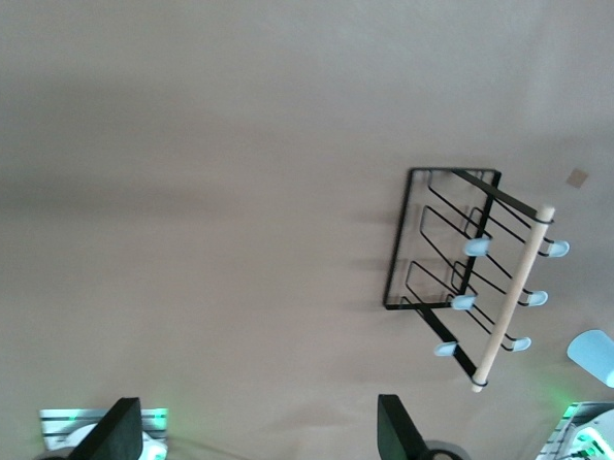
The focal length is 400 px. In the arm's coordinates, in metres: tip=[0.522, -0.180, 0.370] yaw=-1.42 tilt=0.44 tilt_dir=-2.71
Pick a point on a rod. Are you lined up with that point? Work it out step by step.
Rod: at (546, 211)
Where the gripper would land: (235, 154)
Gap right in the image ≈ 0.283 m
Gap up in the image ≈ -0.020 m
Image right, in the arm's axes = (cos(yaw), sin(yaw)) = (cos(-1.42), sin(-1.42)) = (0.150, -0.989)
Image up, in the arm's axes = (-sin(yaw), cos(yaw)) = (0.989, 0.150)
Move = gap right × image right + gap up × image up = 0.283 × (0.150, -0.989) + (-0.020) × (0.989, 0.150) = (0.023, -0.283) m
Target = tip + move = (0.522, -0.180) + (0.023, -0.283) = (0.545, -0.463) m
Distance to move = √(0.023² + (-0.283)²) = 0.284 m
Lined up (within 0.02 m)? 0.284 ≥ 0.02, so no
